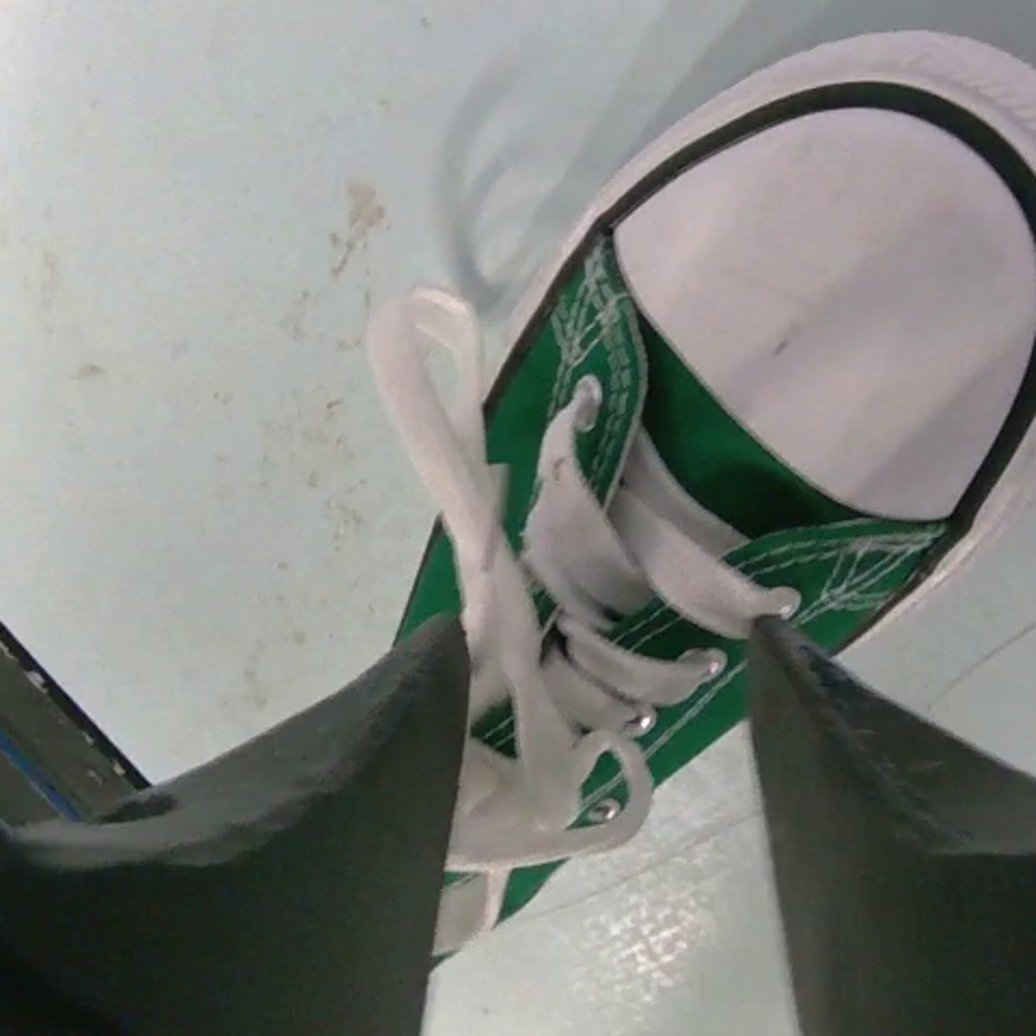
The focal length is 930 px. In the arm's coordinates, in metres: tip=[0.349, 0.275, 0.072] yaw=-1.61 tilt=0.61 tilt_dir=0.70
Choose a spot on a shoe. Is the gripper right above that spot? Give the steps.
Shoe: pixel (773, 419)
Spot straight below the gripper: (623, 608)
Error right in the image ≈ 0.021 m
Error up in the image ≈ 0.033 m
Image right, in the arm's axes = (cos(yaw), sin(yaw)) = (cos(-1.61), sin(-1.61)) = (-0.039, -0.999)
Image up, in the arm's axes = (-sin(yaw), cos(yaw)) = (0.999, -0.039)
Move = error right · image right + error up · image up = 0.021 · (-0.039, -0.999) + 0.033 · (0.999, -0.039) = (0.032, -0.022) m
Target = tip + move = (0.349, 0.275) + (0.032, -0.022) = (0.381, 0.253) m
Distance to move = √(0.032² + (-0.022)²) = 0.039 m
Lined up (within 0.02 m)? 0.039 ≥ 0.02, so no
